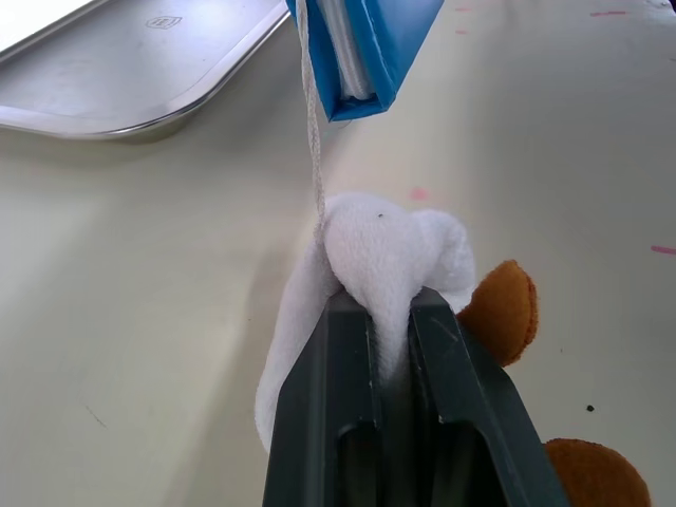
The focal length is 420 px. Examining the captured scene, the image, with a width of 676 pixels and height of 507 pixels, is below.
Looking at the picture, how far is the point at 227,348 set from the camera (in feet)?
0.432

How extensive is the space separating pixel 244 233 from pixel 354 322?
10.3 centimetres

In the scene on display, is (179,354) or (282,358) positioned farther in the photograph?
(179,354)

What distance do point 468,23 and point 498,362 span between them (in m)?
0.269

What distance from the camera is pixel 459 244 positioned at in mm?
94

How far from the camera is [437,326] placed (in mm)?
70

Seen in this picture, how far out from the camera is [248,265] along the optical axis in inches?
6.03

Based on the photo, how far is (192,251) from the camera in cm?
15.9

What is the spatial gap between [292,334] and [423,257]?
0.106ft

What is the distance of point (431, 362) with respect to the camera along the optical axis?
2.52 inches

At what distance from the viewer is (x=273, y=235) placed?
0.162 metres

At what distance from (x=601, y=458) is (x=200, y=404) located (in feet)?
0.326

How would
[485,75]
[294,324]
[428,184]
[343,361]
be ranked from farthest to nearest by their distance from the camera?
1. [485,75]
2. [428,184]
3. [294,324]
4. [343,361]

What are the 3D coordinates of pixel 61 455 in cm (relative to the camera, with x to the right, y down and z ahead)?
(-7.6, 5.6, 11.3)

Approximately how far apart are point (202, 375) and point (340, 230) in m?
0.072

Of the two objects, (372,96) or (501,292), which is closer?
(501,292)

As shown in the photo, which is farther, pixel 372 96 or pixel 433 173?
pixel 433 173

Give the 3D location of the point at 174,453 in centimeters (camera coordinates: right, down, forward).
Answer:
(-4.4, 5.4, 11.1)

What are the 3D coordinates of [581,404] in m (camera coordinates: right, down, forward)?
(0.067, 0.042, 0.114)

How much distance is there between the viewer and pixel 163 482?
0.350ft

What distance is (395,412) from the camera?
6.8 centimetres

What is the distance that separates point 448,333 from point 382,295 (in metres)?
0.013

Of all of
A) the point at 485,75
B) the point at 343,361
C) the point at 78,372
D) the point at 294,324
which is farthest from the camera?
the point at 485,75
